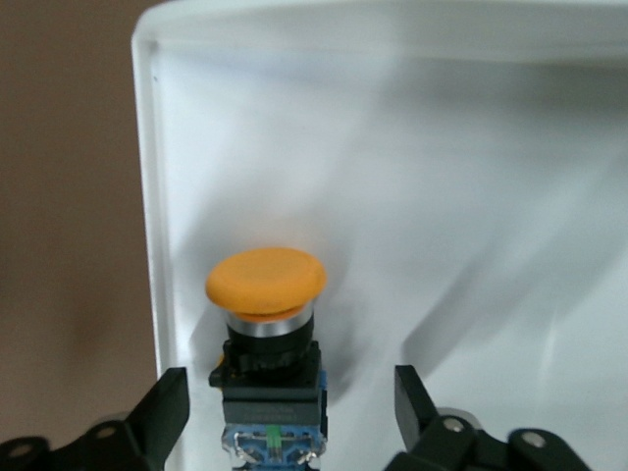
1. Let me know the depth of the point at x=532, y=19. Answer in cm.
roughly 12 centimetres
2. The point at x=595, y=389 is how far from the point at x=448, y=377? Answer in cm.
roughly 6 centimetres
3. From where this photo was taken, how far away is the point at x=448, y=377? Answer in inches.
roughly 7 inches
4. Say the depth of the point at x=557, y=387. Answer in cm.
roughly 17 centimetres
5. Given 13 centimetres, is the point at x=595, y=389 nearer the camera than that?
nope
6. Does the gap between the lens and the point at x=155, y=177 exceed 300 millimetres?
nope
